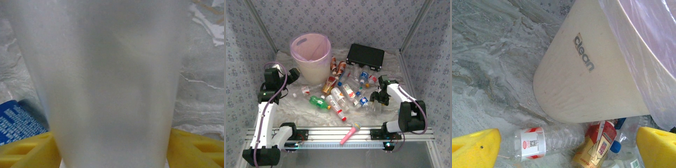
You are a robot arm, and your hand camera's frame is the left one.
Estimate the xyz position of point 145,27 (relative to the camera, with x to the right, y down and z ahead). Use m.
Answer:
(0.019, -0.032, 0.077)

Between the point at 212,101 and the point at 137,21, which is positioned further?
the point at 212,101

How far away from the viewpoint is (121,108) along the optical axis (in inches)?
3.13

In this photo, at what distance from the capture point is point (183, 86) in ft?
0.339

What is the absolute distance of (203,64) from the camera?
0.094m

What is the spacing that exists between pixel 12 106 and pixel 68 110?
0.067 meters

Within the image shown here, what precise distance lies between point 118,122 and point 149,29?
56 millimetres

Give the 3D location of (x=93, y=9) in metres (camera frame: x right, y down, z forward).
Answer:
(-0.010, -0.040, 0.072)

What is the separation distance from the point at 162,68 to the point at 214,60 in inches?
1.49

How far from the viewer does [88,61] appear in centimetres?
7.7

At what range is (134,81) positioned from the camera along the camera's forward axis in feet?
0.270

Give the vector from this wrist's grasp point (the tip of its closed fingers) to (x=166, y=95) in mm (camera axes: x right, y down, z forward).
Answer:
(38, -27, 6)

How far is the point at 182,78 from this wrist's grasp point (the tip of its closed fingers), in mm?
65

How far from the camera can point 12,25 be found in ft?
0.308

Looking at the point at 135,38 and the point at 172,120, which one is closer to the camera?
the point at 135,38

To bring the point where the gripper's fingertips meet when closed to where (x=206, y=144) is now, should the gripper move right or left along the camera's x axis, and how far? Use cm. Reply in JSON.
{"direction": "right", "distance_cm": 4.8}

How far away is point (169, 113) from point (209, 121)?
0.040 metres

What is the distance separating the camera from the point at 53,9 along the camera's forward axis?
0.073 m

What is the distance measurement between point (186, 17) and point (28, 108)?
0.147m

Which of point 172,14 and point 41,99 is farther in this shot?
point 41,99

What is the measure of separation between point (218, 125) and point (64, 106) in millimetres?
127

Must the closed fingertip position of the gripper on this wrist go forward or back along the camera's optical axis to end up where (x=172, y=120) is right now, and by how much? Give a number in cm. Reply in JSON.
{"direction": "forward", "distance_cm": 2.5}

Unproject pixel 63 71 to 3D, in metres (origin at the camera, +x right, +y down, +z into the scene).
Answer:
(-0.028, -0.007, 0.078)

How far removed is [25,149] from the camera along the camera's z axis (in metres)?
0.072

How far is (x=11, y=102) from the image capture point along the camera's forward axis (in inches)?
4.40
